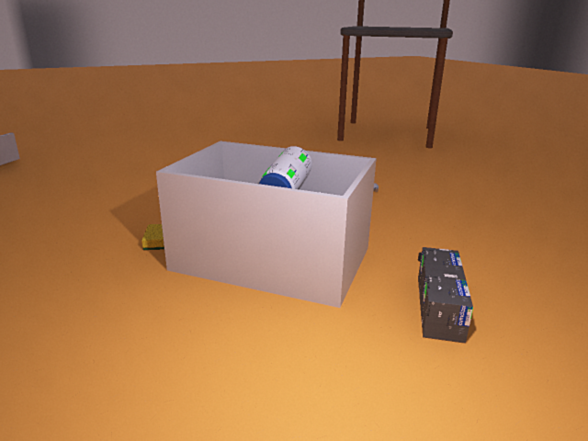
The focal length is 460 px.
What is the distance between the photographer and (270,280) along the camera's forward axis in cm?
89.2

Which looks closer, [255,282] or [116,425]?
[116,425]

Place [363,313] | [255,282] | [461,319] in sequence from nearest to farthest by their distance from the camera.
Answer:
[461,319]
[363,313]
[255,282]

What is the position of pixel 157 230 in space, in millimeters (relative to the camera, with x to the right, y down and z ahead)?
(-326, 23, 1094)

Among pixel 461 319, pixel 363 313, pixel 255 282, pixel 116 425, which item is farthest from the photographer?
pixel 255 282

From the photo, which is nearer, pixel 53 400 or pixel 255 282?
pixel 53 400

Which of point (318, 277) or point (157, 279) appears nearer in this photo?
point (318, 277)

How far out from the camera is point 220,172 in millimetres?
1110

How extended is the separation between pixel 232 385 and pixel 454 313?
37.3cm

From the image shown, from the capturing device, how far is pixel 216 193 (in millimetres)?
857

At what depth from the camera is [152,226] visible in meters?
1.112

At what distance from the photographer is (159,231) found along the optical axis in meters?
1.085

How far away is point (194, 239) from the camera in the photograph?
0.918 m

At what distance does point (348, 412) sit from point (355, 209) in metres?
0.360

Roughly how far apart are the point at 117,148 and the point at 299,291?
1286mm

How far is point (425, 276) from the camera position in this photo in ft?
2.713

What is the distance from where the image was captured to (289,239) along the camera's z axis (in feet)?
2.756

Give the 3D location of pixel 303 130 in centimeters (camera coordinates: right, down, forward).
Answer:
(4.6, -43.5, 220.1)

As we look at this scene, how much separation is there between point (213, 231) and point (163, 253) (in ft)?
0.709

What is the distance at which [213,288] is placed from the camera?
3.005 ft

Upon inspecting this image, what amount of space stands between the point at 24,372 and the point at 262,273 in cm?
41.9

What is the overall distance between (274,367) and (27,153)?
4.999 feet

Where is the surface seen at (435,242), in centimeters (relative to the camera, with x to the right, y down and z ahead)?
(34.5, 5.3, 112.0)
